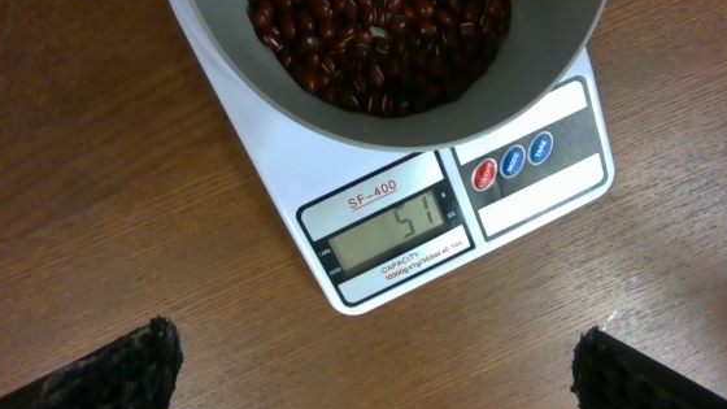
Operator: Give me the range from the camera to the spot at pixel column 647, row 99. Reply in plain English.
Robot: I'd say 0.210 m.
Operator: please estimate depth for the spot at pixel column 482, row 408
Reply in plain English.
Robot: Somewhere near 0.237 m.
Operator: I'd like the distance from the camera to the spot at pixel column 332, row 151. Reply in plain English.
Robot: I'd estimate 0.180 m.
